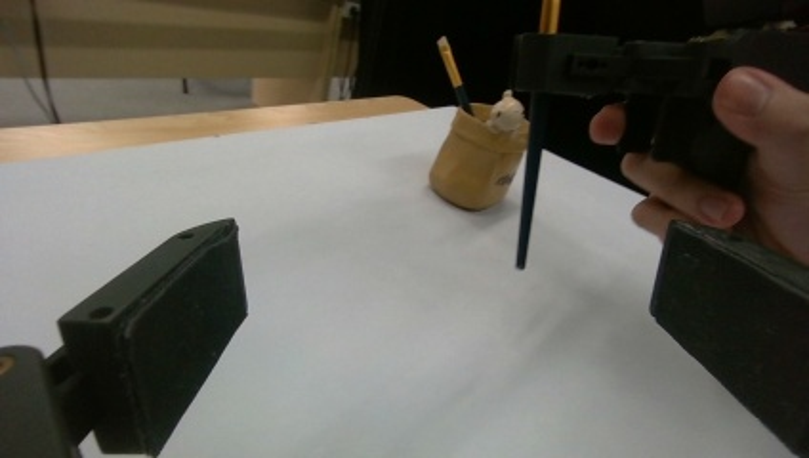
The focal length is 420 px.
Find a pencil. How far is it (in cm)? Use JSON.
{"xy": [447, 50], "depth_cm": 35.3}
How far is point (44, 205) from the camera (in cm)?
25.1
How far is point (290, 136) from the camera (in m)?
0.42
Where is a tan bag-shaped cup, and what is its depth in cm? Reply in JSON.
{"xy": [476, 165], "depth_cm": 35.8}
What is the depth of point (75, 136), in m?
0.36
